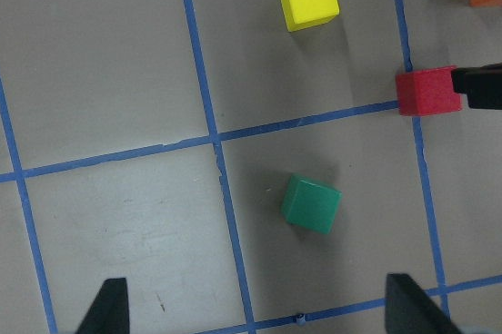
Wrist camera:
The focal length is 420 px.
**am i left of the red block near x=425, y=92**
yes

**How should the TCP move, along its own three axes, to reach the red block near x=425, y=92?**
right 8.1 inches, then up 2.7 inches, then forward 12.0 inches

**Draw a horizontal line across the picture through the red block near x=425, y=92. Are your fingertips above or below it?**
below

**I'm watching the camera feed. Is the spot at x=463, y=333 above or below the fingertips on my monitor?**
below

